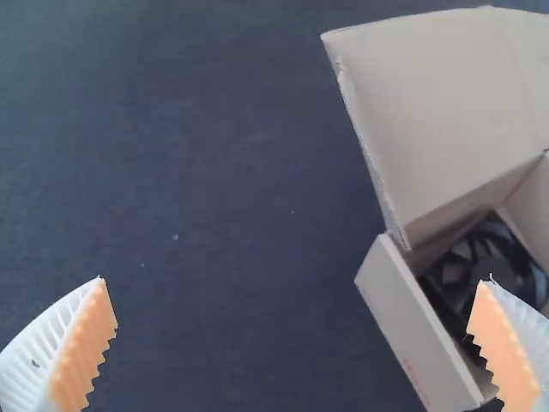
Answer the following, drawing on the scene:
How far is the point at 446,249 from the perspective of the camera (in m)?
0.37

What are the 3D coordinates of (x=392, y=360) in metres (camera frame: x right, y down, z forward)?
(0.073, 0.111, 0.337)

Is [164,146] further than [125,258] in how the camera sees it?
Yes

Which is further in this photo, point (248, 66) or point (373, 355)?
point (248, 66)

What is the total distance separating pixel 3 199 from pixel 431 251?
0.39 meters

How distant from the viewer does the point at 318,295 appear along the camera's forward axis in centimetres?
35.7

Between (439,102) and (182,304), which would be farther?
(182,304)

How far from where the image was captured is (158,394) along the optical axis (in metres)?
0.31

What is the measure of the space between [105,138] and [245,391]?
0.851 ft

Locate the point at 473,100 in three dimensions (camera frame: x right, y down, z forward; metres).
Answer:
(0.122, -0.078, 0.296)

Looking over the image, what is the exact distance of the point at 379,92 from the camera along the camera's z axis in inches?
10.43

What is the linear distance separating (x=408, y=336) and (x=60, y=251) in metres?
0.28

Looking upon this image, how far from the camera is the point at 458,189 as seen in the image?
11.65 inches

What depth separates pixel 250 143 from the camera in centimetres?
41.6

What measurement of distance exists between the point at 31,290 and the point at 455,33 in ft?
1.26

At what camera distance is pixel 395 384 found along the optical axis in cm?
32.9

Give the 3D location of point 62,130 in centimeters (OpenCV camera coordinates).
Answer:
(-23.0, -8.3, 40.7)

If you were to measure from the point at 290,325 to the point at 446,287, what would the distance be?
4.79 inches

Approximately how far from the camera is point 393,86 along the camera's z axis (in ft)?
0.88

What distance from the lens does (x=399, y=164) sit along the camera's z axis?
275mm

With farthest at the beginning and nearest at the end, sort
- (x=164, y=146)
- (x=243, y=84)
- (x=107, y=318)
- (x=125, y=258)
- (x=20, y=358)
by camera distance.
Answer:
(x=243, y=84) > (x=164, y=146) > (x=125, y=258) > (x=107, y=318) > (x=20, y=358)

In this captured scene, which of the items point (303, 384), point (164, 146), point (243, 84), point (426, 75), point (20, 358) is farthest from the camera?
point (243, 84)

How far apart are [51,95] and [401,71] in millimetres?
364
